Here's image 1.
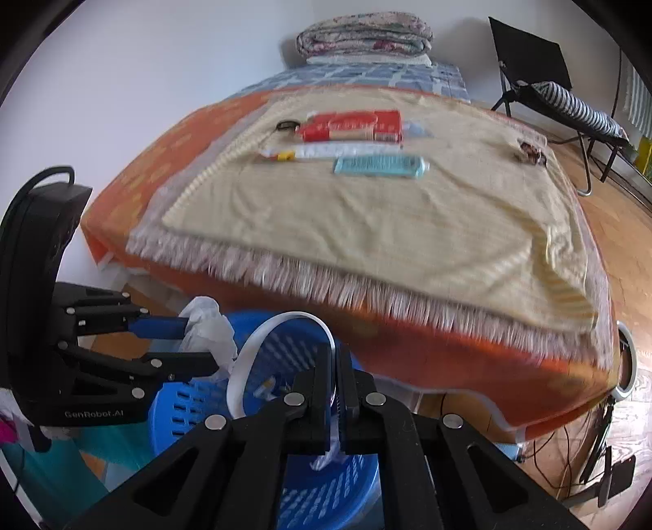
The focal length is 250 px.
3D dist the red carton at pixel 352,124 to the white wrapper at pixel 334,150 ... 6.8 cm
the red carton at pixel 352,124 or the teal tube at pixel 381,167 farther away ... the red carton
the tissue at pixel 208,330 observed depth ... 15.9 cm
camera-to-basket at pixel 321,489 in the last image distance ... 27.3 cm
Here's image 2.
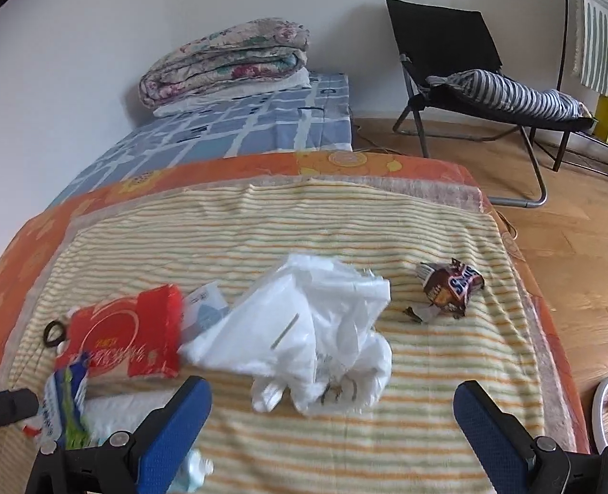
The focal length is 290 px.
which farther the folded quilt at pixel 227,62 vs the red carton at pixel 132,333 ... the folded quilt
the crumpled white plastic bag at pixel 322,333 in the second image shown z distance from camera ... 14.0 cm
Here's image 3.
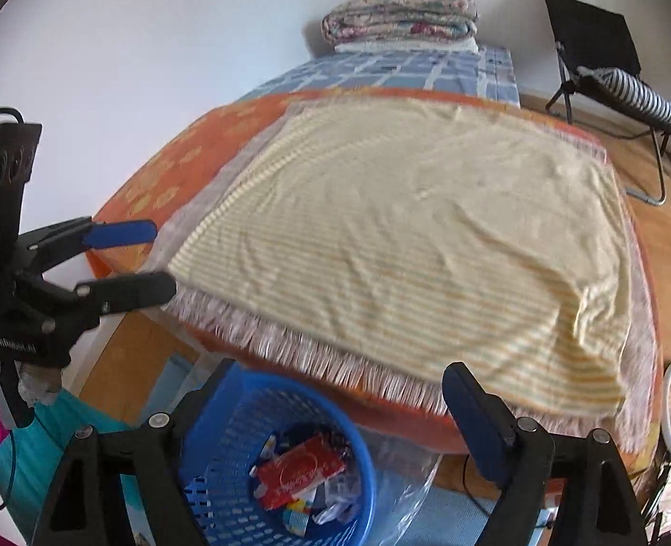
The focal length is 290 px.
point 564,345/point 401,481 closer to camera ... point 564,345
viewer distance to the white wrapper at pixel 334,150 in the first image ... 28.5 cm
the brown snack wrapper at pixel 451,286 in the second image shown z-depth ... 19.6 cm
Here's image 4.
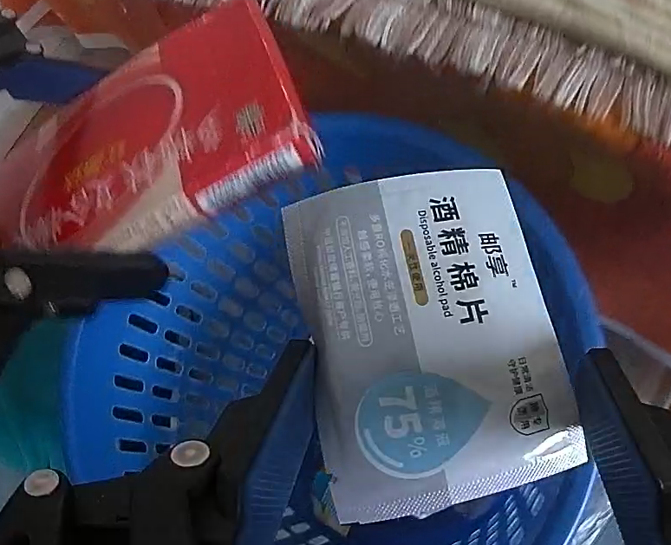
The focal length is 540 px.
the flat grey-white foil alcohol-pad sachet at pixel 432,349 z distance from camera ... 11.6 cm
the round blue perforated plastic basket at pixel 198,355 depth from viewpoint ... 34.4 cm
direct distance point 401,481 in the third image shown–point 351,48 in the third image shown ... 161.7 cm
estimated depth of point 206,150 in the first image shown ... 39.4 cm
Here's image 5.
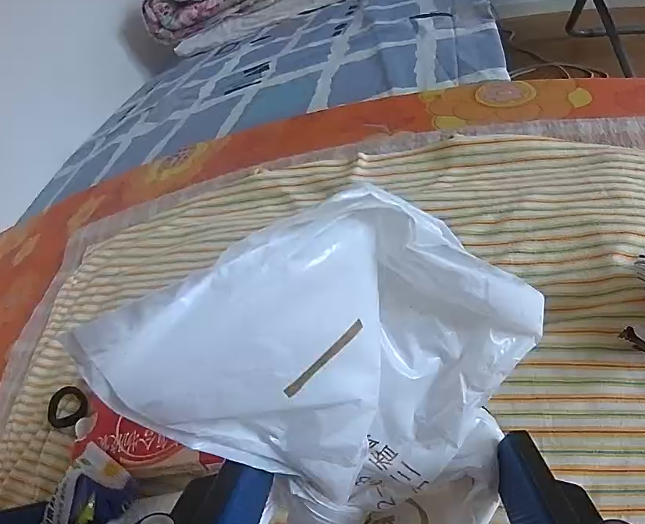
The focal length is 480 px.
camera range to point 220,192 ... 43.5 cm
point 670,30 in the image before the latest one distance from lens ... 14.3 cm
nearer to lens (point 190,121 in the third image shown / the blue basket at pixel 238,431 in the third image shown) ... the blue basket at pixel 238,431 in the third image shown
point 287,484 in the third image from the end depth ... 36.4 cm
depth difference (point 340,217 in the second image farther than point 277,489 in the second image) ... 18.4 cm
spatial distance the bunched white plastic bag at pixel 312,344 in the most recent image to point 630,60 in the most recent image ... 135.4 cm
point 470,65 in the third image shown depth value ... 76.4 cm
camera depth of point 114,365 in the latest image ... 8.2 cm
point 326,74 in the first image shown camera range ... 77.9 cm
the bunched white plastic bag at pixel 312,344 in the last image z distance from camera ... 8.9 cm
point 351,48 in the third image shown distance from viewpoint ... 112.0 cm
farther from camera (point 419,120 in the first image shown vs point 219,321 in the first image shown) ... point 419,120 in the first image shown
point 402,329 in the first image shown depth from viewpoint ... 18.5 cm
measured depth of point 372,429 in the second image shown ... 15.7 cm
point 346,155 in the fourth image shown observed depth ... 25.9 cm
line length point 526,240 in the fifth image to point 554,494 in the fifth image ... 22.2 cm
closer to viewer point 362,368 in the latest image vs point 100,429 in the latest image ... point 362,368 in the latest image
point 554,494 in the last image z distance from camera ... 7.4 cm
